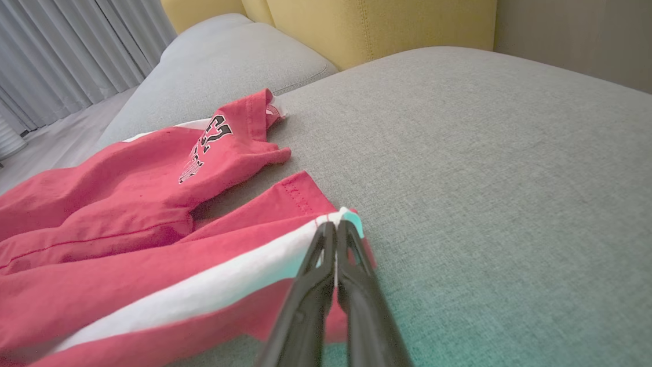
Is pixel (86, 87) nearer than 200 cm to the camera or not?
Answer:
No
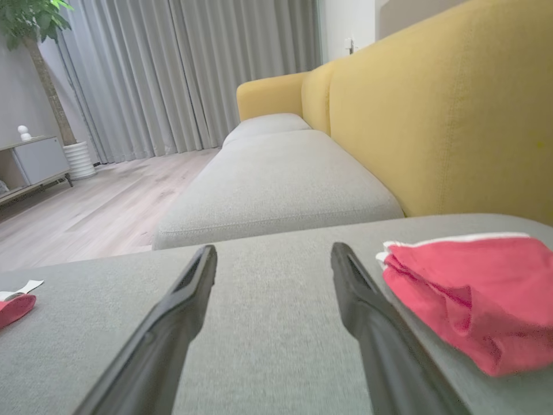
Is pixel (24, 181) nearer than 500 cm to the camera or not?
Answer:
Yes
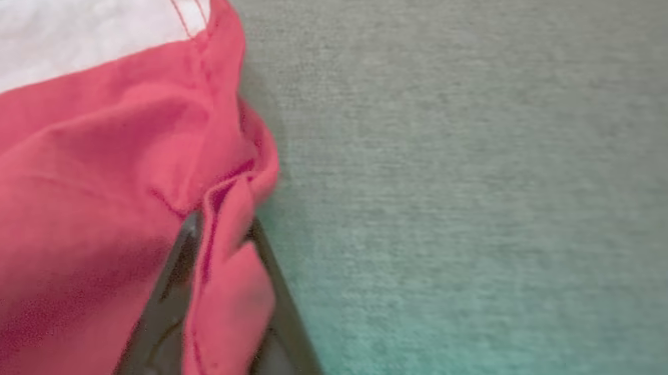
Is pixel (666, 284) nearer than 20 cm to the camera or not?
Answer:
Yes
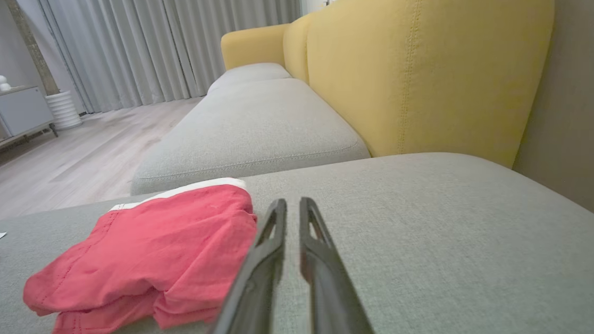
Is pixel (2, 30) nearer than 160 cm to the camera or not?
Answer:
No
